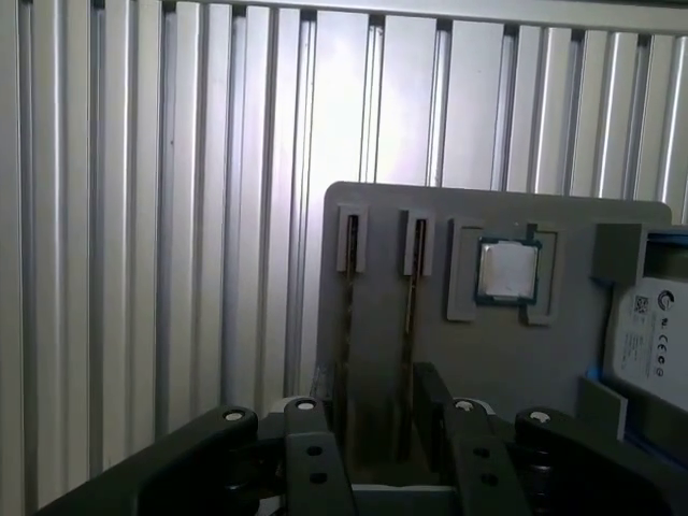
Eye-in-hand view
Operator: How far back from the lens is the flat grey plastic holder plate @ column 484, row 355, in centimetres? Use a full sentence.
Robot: The estimated depth of the flat grey plastic holder plate @ column 484, row 355 from the camera is 25.1cm.
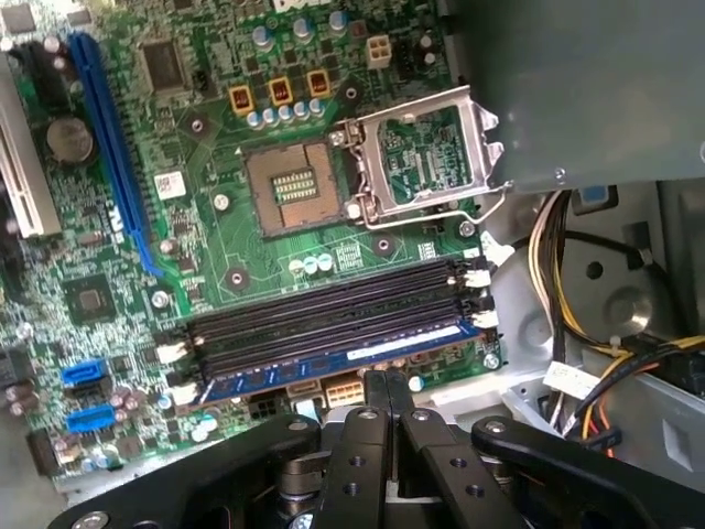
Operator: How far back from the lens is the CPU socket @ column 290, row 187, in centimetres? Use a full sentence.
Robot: The estimated depth of the CPU socket @ column 290, row 187 from the camera is 21.1cm.
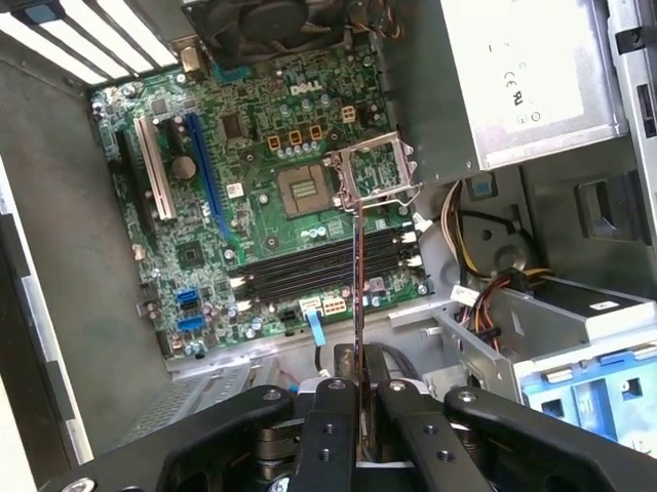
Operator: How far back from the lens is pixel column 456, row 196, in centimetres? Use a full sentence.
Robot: The estimated depth of pixel column 456, row 196 from the camera is 34.2cm.
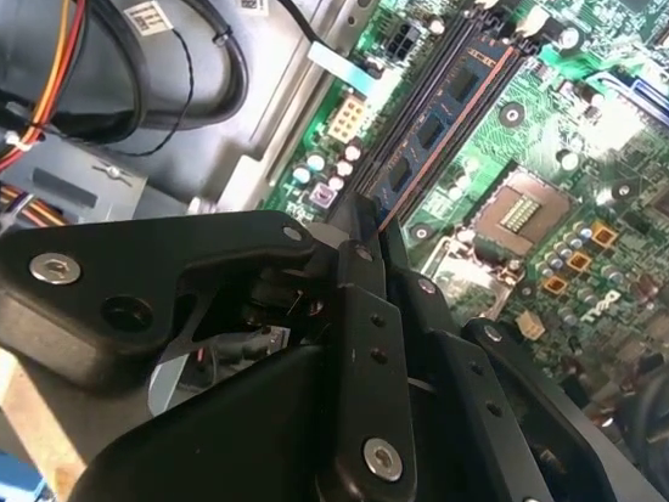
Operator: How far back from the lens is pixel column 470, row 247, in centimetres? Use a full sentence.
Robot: The estimated depth of pixel column 470, row 247 from the camera is 25.7cm.
